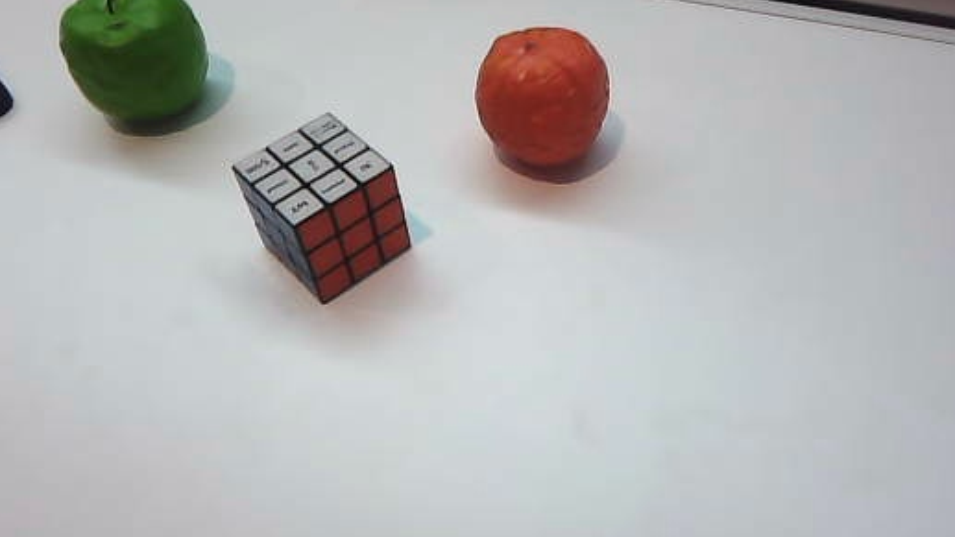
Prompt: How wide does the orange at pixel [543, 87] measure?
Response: 0.069 meters.

